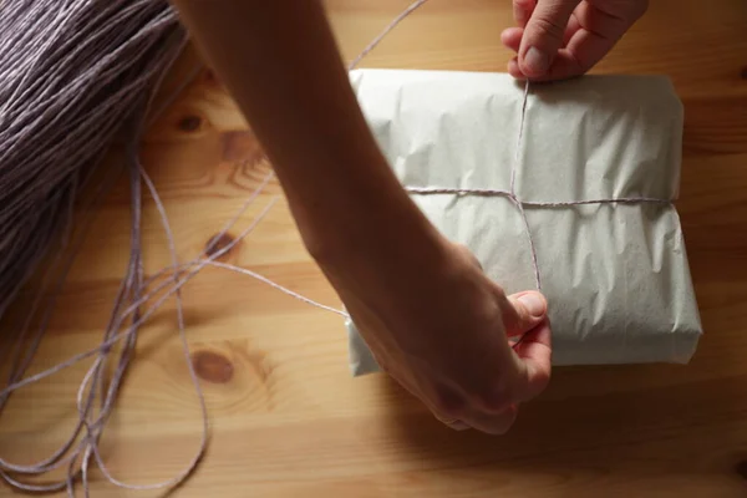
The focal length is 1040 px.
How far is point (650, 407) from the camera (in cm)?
61.1
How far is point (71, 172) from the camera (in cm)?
66.5
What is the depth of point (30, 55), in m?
0.634
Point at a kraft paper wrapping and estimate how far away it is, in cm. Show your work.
Pixel: (555, 162)
Endpoints: (356, 70), (700, 324)
Span in the image = sqrt((700 - 356)^2 + (324 - 70)^2) = 428 px
True span: about 24.0 cm
Distance = focal length * true span / span in the image = 1040 * 24.0 / 428 = 58.3 cm
